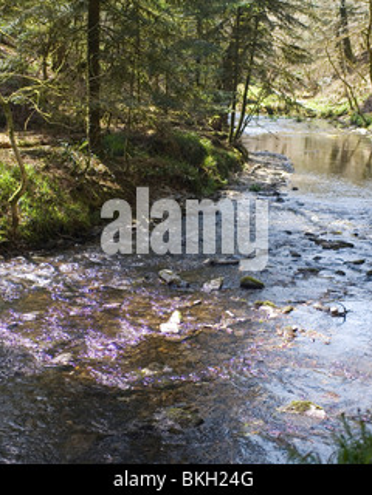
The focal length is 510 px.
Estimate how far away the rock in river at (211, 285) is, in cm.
855.5
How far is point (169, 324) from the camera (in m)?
6.92
